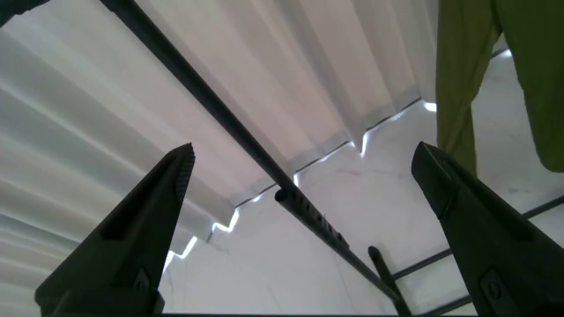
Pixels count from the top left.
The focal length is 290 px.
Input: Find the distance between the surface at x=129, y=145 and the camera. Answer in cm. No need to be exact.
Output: Approx. 116 cm
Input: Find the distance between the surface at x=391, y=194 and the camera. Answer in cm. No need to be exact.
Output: Approx. 118 cm
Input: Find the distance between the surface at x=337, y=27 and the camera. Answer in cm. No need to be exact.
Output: Approx. 106 cm
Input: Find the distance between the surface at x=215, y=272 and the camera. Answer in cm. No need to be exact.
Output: Approx. 142 cm
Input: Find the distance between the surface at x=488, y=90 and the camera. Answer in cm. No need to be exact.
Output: Approx. 120 cm
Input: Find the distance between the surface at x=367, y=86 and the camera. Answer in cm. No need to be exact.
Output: Approx. 126 cm
